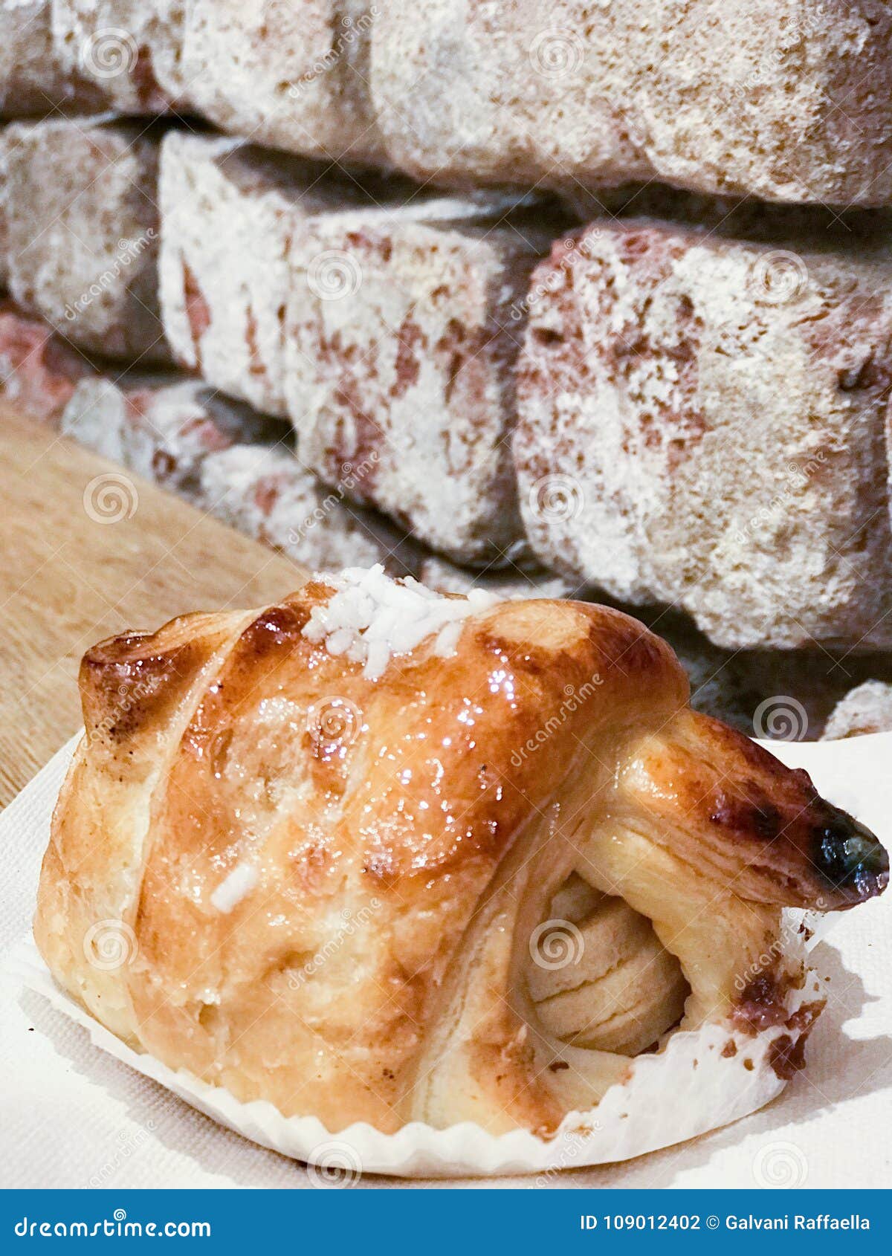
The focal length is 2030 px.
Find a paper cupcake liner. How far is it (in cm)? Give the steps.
Pixel: (466, 1150)
Edges: (14, 973), (762, 1106)
Span in pixels = √((762 - 14)² + (1106 - 973)²) = 760 px
Actual span ≈ 8.5 cm
Depth = focal length · actual span / span in pixels = 2030 · 8.5 / 760 = 22.7 cm
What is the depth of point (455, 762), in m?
0.23
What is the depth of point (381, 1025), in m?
0.22
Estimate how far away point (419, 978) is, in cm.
22.3
